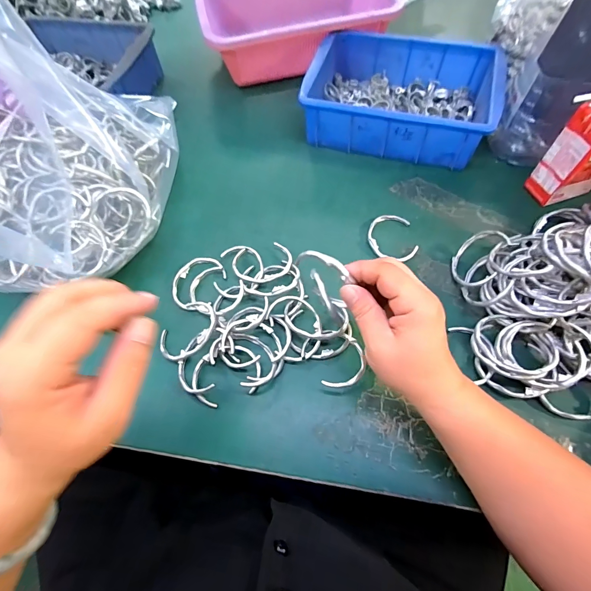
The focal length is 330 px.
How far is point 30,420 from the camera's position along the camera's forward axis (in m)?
0.157

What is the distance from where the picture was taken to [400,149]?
43.7 cm

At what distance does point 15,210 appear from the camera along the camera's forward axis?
340 mm

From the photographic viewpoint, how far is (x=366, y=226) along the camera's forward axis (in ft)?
1.341

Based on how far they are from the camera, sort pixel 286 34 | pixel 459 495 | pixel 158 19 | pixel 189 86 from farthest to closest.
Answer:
pixel 158 19 → pixel 189 86 → pixel 286 34 → pixel 459 495

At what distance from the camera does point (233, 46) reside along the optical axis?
47.9cm

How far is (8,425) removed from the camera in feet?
0.525

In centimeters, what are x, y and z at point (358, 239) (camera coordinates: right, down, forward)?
(7.8, -6.8, 40.4)

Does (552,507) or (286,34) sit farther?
(286,34)

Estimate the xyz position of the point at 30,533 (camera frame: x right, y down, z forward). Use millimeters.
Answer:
(-156, 140, 194)

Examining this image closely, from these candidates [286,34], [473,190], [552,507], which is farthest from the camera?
[286,34]

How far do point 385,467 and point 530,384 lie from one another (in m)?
0.152

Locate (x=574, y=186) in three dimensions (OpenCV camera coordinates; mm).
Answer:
(331, -129, 392)

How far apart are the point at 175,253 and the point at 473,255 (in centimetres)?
35.5

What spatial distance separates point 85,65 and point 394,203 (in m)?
0.576

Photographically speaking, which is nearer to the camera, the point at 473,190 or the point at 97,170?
the point at 97,170

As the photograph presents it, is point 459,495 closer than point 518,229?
Yes

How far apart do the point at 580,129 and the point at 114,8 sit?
79.9 centimetres

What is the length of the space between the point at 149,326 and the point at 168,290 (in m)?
0.196

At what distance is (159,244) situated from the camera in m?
0.405

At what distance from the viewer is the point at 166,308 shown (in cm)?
36.9

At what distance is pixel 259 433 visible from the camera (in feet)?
1.014
